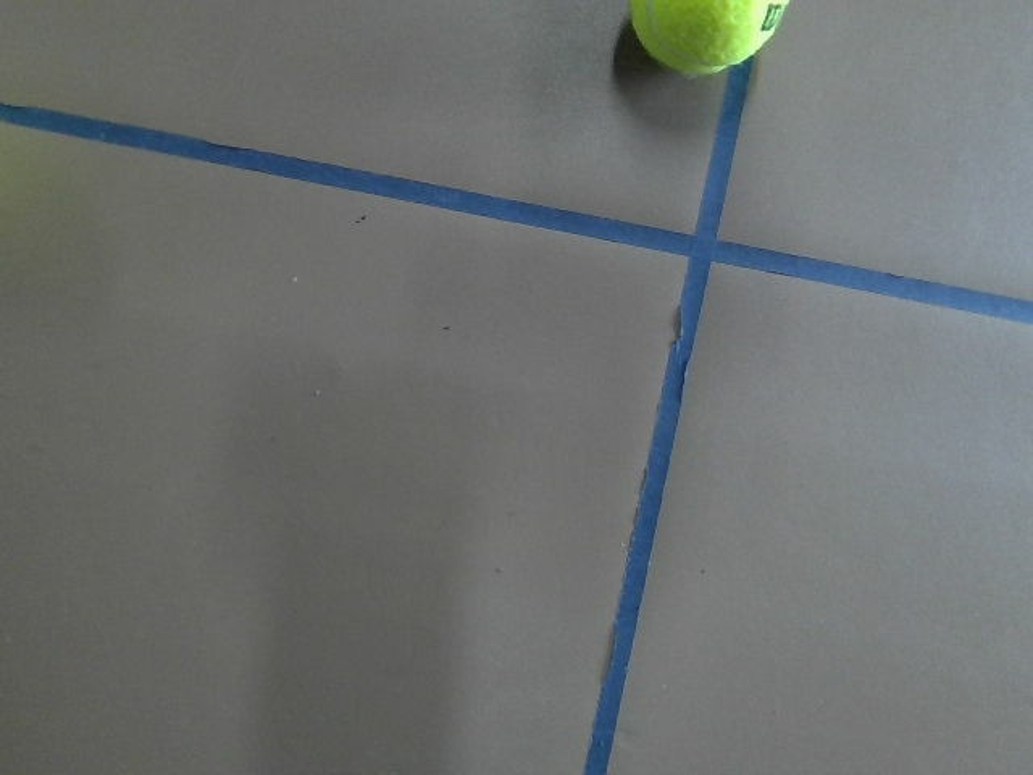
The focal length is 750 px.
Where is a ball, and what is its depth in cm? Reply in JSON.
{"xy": [694, 36], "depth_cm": 30.1}
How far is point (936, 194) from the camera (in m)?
0.345
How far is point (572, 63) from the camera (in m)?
0.349
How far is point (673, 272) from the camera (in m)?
0.347
